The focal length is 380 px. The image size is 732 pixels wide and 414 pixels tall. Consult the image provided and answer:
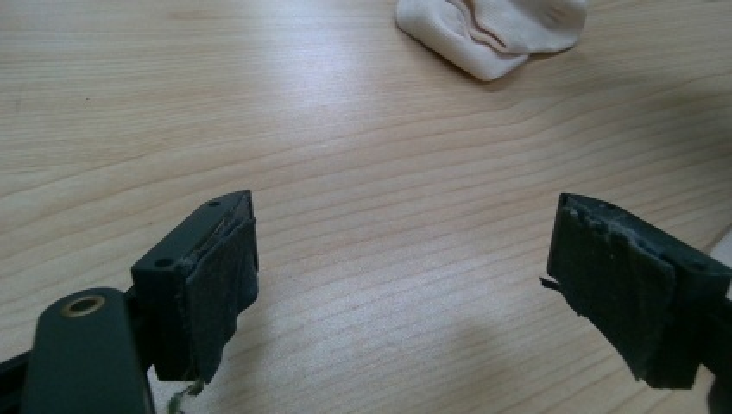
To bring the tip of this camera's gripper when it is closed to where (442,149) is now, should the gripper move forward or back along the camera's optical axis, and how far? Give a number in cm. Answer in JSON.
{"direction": "forward", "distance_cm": 4.1}

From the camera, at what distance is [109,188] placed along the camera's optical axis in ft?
0.406

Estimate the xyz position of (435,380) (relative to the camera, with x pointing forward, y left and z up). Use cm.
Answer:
(10.3, -1.9, -4.8)

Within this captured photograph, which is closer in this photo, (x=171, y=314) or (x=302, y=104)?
(x=171, y=314)

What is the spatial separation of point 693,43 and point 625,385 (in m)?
0.244

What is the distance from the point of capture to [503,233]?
13.4 cm

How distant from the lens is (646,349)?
0.068 m

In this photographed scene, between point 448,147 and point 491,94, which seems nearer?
point 448,147

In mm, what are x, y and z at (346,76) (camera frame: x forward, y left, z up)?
(173, 9, 60)

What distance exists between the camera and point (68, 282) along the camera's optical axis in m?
0.105

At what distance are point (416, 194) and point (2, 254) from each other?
0.129 m

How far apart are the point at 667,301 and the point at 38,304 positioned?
0.475 ft

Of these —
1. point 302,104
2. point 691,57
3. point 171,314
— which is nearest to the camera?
point 171,314

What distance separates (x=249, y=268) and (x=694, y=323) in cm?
8.7

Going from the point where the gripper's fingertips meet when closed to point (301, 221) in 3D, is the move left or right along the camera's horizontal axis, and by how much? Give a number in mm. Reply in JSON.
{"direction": "left", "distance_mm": 31}

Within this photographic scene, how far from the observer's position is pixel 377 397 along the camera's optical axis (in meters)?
0.098

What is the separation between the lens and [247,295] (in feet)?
0.328

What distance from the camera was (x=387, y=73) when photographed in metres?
0.179

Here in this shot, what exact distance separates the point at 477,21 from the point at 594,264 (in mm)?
160

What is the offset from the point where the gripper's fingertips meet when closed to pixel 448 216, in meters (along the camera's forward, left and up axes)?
(0.022, -0.020, 0.004)

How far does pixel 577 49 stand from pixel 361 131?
152 mm

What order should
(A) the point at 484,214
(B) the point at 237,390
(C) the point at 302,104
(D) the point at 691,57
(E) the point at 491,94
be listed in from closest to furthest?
(B) the point at 237,390 < (A) the point at 484,214 < (C) the point at 302,104 < (E) the point at 491,94 < (D) the point at 691,57

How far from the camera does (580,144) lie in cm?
16.8

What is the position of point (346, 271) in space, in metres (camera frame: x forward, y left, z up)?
(0.118, 0.006, -0.020)

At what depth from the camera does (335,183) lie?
0.137 metres

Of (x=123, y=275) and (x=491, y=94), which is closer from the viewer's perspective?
(x=123, y=275)

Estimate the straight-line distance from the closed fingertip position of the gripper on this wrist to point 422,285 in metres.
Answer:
0.020
